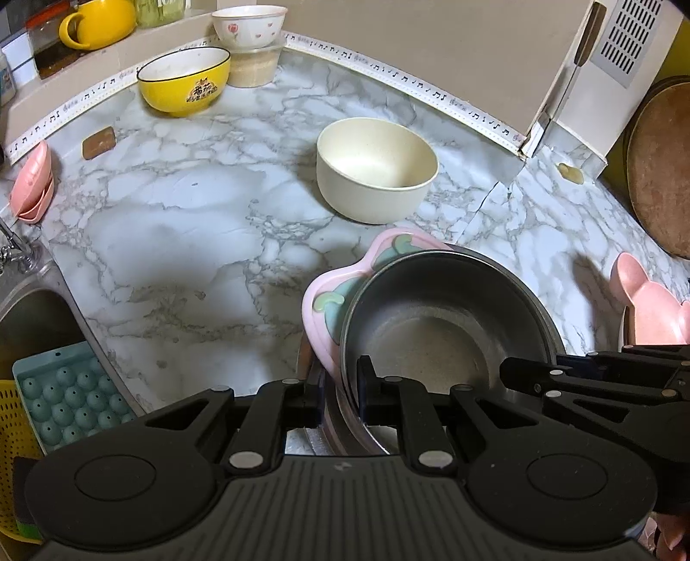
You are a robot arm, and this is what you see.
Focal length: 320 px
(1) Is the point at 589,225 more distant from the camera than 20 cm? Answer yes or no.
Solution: Yes
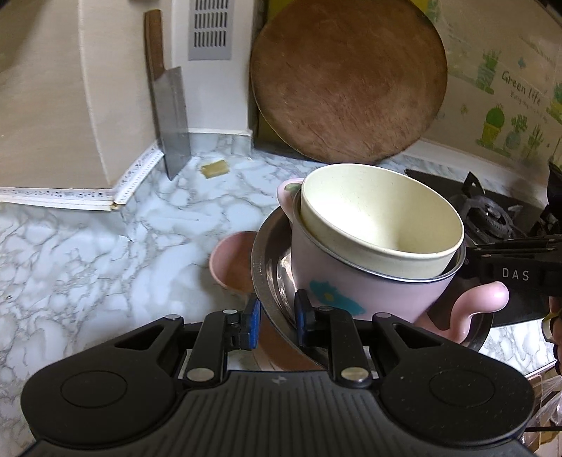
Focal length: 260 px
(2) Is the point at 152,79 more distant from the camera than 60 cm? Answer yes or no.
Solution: No
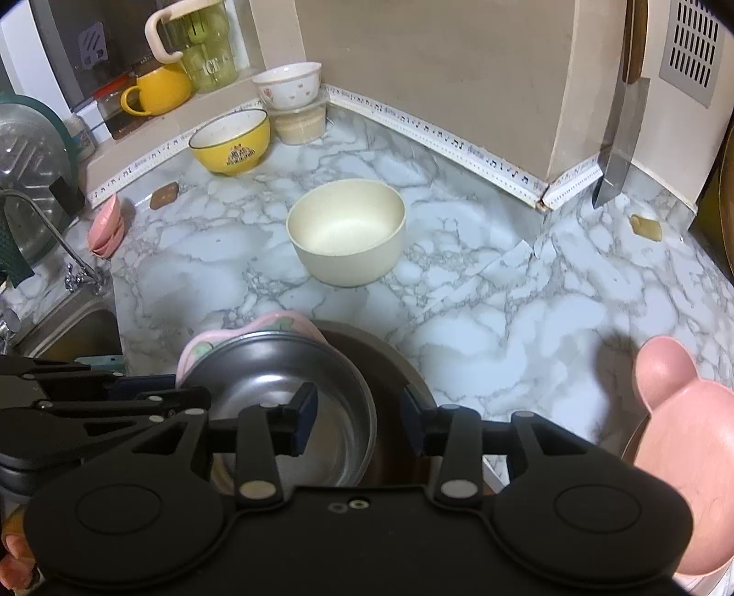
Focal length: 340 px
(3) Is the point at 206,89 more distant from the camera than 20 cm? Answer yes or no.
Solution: Yes
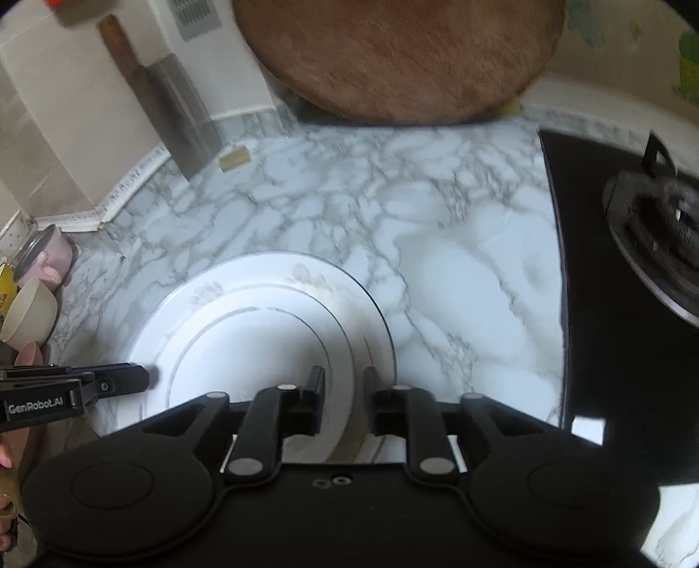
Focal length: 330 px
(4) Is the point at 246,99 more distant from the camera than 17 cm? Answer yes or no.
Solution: Yes
